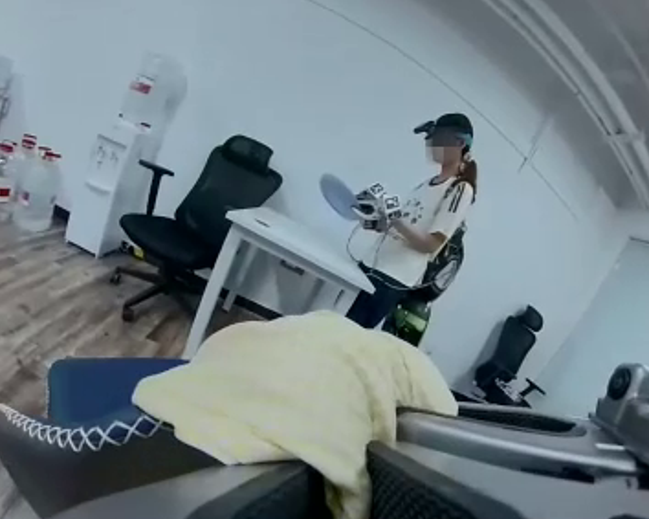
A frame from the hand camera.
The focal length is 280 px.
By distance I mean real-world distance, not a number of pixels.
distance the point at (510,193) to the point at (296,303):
1.84 metres
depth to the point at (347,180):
1.80 metres
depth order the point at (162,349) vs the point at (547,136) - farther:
the point at (547,136)
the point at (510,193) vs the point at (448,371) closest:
the point at (510,193)
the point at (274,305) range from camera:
1.98 metres
